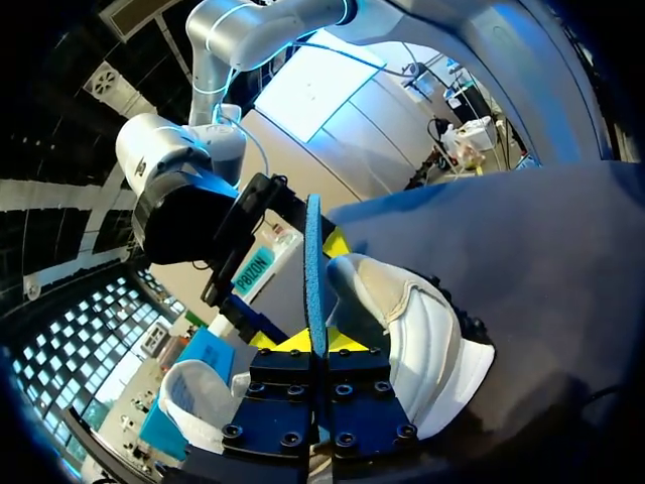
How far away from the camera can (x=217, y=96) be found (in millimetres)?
391

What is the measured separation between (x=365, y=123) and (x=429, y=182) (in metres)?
0.959

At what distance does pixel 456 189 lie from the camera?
0.267 metres

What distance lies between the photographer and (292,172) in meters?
1.992

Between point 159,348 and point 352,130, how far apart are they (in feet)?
13.666

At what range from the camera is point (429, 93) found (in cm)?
179.0

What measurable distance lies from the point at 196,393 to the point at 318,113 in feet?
6.185

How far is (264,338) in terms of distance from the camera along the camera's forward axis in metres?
0.163

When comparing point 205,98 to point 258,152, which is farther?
point 258,152

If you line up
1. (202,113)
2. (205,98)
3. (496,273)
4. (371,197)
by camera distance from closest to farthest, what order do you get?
(496,273) < (205,98) < (202,113) < (371,197)

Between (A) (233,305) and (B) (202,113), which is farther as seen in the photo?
(B) (202,113)

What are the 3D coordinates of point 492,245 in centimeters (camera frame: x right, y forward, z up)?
(16.6, 15.7, 0.2)

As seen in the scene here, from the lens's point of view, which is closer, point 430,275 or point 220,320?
point 430,275

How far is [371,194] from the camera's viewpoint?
2.134 metres

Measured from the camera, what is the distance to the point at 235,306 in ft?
0.571

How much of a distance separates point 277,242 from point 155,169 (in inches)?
66.99

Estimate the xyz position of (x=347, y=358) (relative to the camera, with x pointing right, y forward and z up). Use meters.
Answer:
(0.011, 0.079, -0.046)

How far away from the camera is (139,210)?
0.104 metres

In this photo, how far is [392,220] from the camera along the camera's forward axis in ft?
1.249

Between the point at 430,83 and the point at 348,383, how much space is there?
282.9 cm

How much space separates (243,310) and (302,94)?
1.871 m

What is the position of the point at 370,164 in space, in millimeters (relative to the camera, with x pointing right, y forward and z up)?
(534, 2134, 886)

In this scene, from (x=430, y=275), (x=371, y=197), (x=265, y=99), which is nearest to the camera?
(x=430, y=275)
